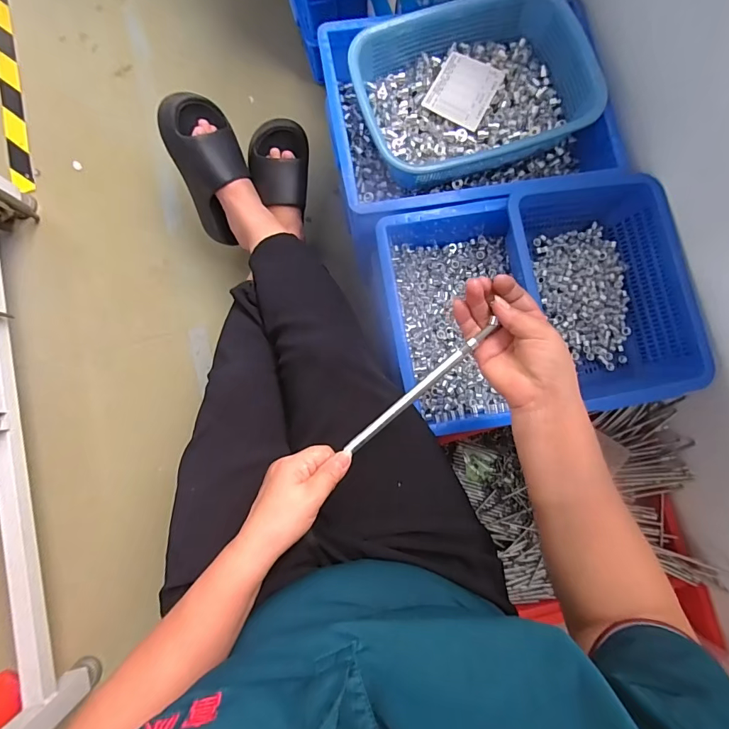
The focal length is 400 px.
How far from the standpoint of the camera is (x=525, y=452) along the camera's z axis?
1.229 ft

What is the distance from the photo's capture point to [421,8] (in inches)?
23.18

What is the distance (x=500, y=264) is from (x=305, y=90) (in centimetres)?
65.3

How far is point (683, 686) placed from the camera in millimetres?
211

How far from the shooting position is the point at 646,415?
26.18 inches

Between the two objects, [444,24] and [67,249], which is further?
[67,249]

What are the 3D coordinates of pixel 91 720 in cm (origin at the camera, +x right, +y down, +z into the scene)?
(-20.2, 26.3, 30.8)

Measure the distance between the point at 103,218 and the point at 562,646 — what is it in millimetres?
1094

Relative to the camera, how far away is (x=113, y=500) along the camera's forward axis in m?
0.844

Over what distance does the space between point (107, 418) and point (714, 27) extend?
1200 mm

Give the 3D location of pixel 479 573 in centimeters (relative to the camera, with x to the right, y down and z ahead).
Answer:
(11.9, 21.6, 41.7)

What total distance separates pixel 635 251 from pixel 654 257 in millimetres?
31

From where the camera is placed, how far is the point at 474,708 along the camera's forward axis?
0.634 feet

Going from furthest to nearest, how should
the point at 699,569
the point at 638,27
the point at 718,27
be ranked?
1. the point at 699,569
2. the point at 638,27
3. the point at 718,27

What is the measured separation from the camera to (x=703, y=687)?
21.3cm

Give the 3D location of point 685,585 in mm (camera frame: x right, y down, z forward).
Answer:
(524, 360, 650)

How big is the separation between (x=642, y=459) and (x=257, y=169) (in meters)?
0.829

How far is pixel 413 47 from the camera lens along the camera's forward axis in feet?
2.026

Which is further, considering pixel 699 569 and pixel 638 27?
pixel 699 569

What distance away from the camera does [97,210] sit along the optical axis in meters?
0.908

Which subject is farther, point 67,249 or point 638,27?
point 67,249

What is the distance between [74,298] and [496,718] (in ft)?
3.432

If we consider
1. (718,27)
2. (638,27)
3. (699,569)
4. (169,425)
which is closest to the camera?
(718,27)
